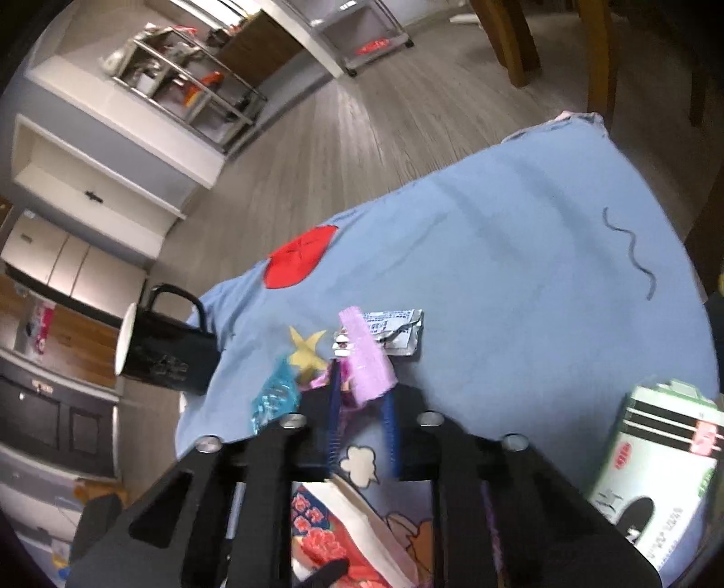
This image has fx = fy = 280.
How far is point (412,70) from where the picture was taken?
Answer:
Looks like 739 mm.
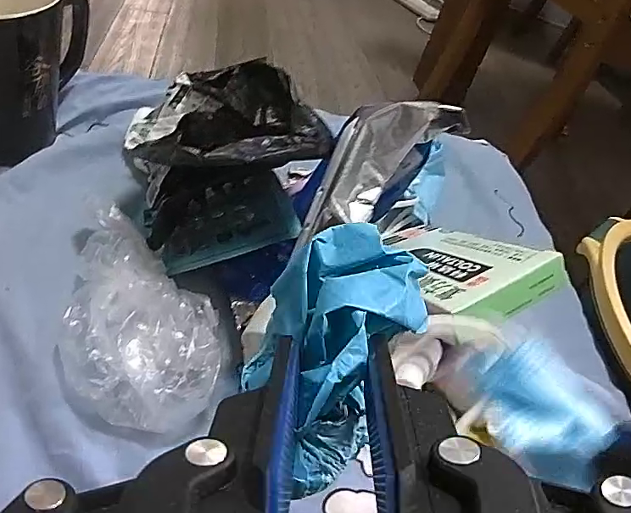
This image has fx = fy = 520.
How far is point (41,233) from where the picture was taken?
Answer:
Looks like 279 mm.
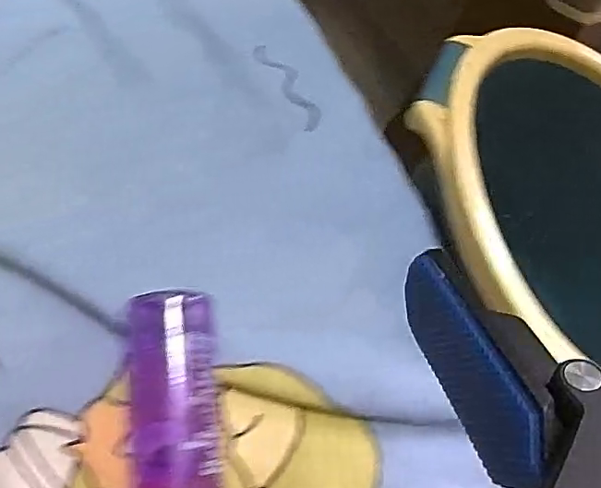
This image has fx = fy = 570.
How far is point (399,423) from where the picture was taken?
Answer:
Looks like 234 mm.
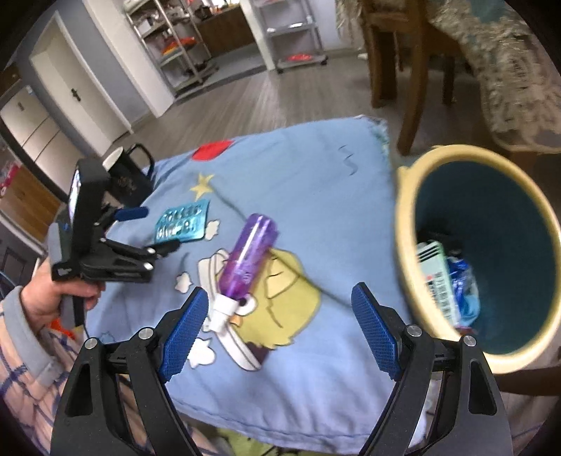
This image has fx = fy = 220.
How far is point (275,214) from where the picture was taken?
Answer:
Looks like 253 mm.
